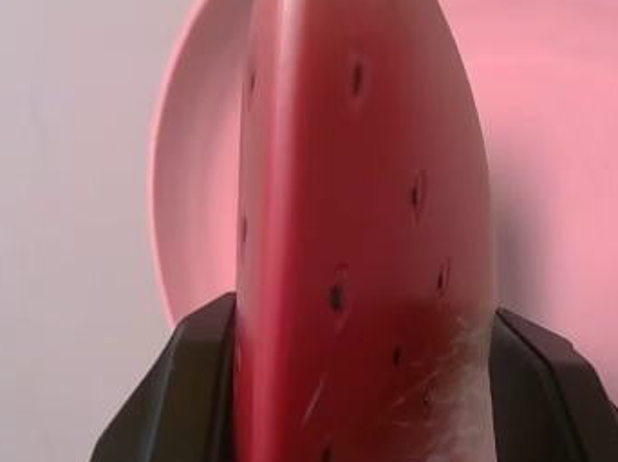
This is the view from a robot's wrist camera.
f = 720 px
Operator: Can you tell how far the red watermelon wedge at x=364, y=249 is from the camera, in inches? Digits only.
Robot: 3.3
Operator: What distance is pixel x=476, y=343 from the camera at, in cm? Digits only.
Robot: 11.4
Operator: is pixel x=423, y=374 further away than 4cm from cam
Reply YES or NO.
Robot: YES
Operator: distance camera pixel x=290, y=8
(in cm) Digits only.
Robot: 7.2
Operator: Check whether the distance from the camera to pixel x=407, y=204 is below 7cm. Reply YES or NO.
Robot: NO
